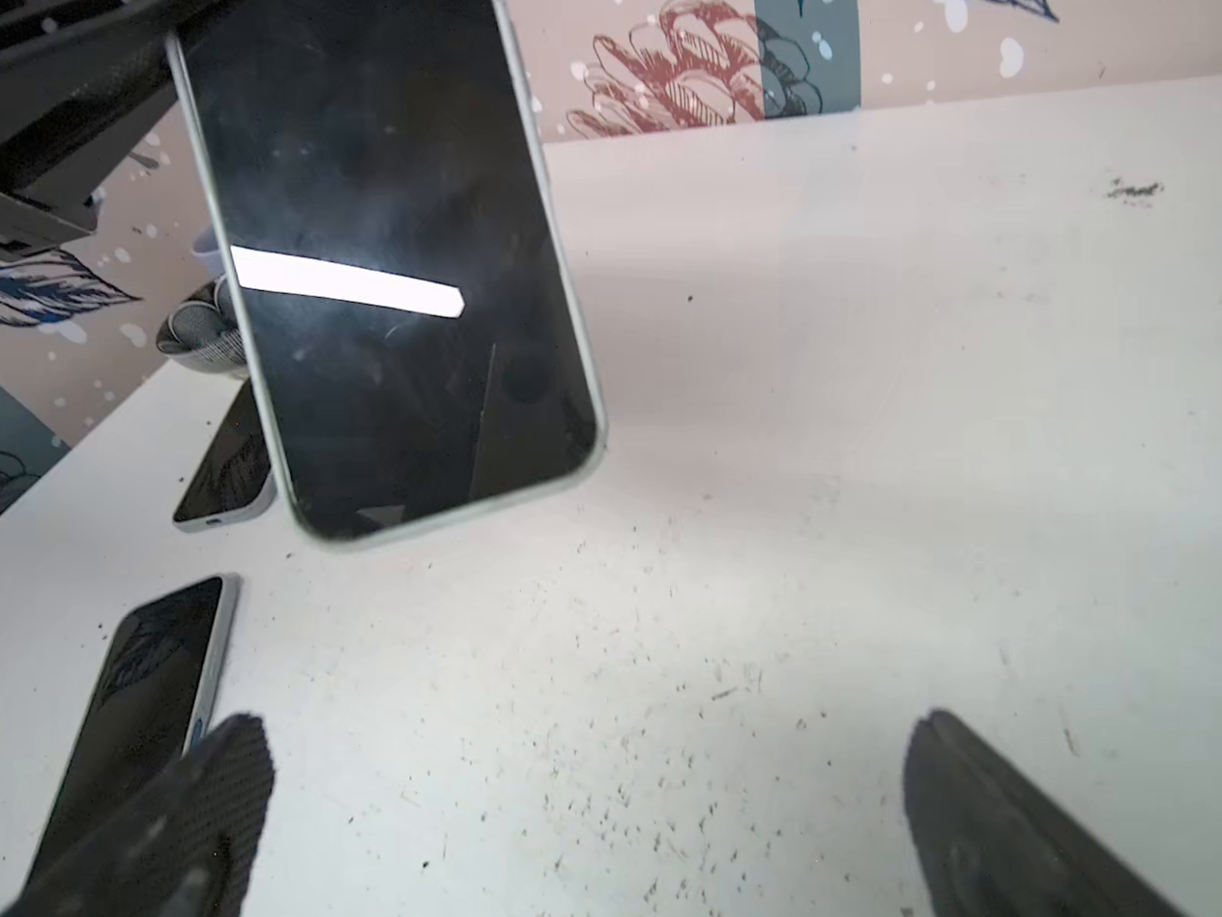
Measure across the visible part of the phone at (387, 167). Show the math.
Actual size: about 7.4 cm
Opposite edges: (212, 211), (533, 131)
Size in pixels = sqrt((533 - 212)^2 + (211 - 131)^2) = 331 px
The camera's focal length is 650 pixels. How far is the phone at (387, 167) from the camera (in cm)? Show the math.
Depth = focal length * actual size / size in pixels = 650 * 7.4 / 331 = 14.5 cm
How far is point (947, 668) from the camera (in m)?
0.255
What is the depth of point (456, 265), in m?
0.149
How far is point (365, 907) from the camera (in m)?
0.257
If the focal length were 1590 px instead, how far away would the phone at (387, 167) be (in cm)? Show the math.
Depth = focal length * actual size / size in pixels = 1590 * 7.4 / 331 = 35.5 cm
